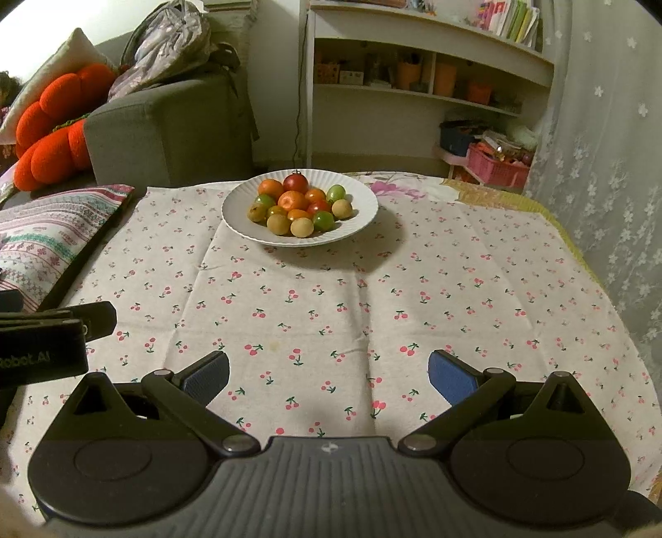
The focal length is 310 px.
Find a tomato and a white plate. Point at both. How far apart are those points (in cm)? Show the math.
Tomato: pixel (290, 200), depth: about 40.6 cm
White plate: pixel (235, 206), depth: about 40.4 cm
Gap across the image: about 7.7 cm
Depth gap = 40.6 - 40.4 = 0.2 cm
Straight-line distance = sqrt(gap across the image^2 + depth gap^2) = sqrt(7.7^2 + 0.2^2) = 7.7 cm
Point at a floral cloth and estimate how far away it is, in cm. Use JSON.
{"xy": [327, 335], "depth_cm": 29.2}
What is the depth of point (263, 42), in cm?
93.7
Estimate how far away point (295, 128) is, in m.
1.211
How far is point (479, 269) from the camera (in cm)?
37.9
